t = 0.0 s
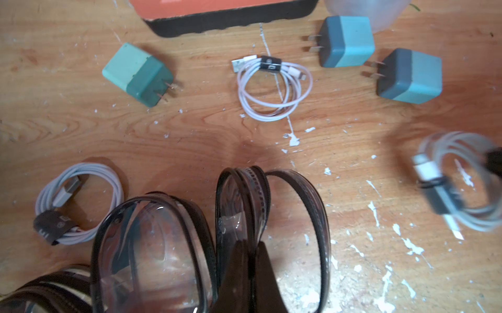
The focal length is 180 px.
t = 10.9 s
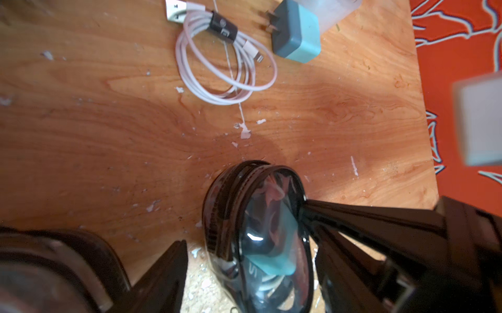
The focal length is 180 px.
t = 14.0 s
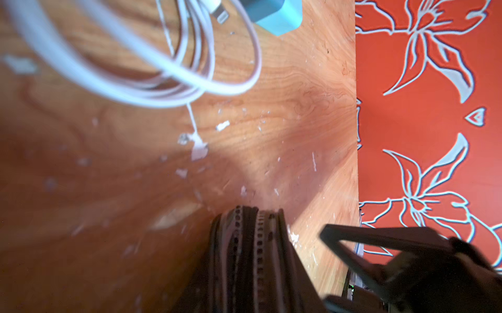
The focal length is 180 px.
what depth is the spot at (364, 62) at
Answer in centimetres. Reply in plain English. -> The distance from the camera to the spot at (364, 62) comes out to 55.6 centimeters.
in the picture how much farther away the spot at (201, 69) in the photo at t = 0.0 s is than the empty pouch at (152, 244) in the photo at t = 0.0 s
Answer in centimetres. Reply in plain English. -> Seen from the camera, the spot at (201, 69) in the photo at t = 0.0 s lies further off than the empty pouch at (152, 244) in the photo at t = 0.0 s by about 3.7 centimeters.
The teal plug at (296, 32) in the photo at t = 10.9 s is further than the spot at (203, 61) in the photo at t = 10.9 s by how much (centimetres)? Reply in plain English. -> The front-to-back separation from the spot at (203, 61) in the photo at t = 10.9 s back to the teal plug at (296, 32) in the photo at t = 10.9 s is 3.5 centimeters.
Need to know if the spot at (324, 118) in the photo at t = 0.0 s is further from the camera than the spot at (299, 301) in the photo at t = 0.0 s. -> yes
